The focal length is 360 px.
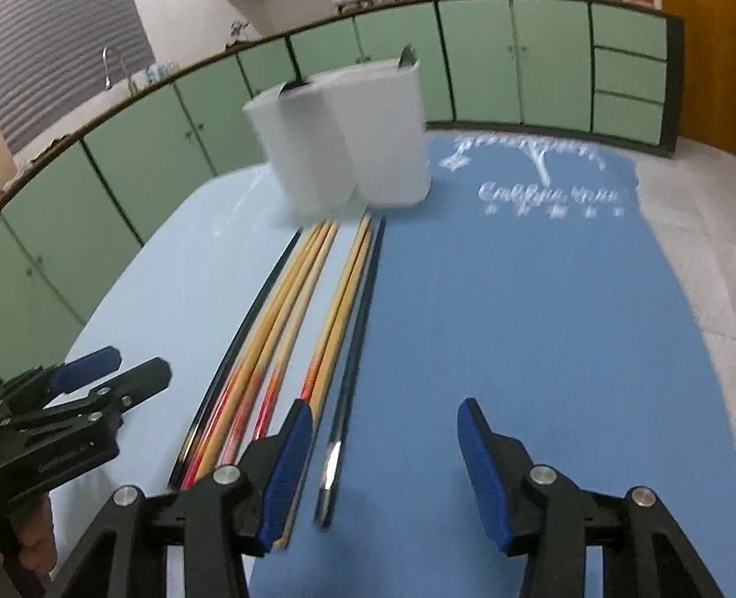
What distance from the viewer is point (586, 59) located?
3.678 ft

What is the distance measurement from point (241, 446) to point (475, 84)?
1.887 meters

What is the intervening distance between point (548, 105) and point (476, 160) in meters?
1.546

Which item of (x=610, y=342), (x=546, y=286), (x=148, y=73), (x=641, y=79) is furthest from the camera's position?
(x=148, y=73)

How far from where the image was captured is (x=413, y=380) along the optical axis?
0.603 feet

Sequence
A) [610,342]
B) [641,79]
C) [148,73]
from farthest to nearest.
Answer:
[148,73] > [641,79] > [610,342]

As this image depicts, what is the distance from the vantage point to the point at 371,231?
0.948 ft

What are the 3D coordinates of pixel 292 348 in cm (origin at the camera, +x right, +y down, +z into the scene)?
(-4.8, 3.1, 22.0)

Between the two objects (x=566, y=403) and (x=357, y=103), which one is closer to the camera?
(x=566, y=403)

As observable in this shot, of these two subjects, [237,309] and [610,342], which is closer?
[610,342]

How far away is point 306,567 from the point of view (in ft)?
0.408

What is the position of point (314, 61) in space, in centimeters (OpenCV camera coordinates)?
(-33.7, -144.0, 178.1)

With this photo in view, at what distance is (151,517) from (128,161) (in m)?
1.597

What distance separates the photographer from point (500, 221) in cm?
26.2

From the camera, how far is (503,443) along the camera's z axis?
0.289 feet

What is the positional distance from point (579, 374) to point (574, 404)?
0.061 feet

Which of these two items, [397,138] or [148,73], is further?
[148,73]

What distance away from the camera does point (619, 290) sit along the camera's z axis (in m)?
0.189

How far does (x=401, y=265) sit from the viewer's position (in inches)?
9.92

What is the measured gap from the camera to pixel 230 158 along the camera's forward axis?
1621 mm

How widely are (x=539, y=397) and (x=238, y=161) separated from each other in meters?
1.860

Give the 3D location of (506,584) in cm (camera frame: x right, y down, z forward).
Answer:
(5.5, 11.5, 10.0)

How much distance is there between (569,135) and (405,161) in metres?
1.690
